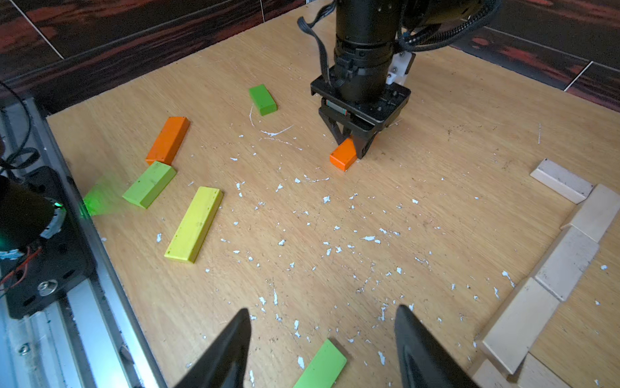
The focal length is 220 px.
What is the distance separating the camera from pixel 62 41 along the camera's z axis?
0.427 meters

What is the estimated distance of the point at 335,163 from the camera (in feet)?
1.057

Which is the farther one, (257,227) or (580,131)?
(580,131)

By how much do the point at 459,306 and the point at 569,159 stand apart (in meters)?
0.294

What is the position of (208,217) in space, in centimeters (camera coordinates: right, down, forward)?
(-12.5, 2.7, 28.3)

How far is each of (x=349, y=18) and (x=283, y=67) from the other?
304mm

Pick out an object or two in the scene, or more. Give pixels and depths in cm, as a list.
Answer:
- flat green wooden plank (321, 368): 19.9 cm
- orange painted wooden block (343, 155): 32.0 cm

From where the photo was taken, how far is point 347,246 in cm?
26.6

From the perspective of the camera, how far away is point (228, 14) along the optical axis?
0.575 meters

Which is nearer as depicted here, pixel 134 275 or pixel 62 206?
pixel 134 275

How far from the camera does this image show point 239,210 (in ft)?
0.977

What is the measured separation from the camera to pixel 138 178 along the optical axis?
13.07 inches

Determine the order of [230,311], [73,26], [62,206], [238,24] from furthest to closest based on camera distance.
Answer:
[238,24] → [73,26] → [62,206] → [230,311]

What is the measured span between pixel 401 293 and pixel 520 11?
528mm

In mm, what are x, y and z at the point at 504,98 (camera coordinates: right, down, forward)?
(355, -163, 392)

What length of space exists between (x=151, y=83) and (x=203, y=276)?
399 millimetres

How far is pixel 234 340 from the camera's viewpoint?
0.261 feet

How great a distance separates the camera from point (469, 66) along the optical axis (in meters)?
0.446
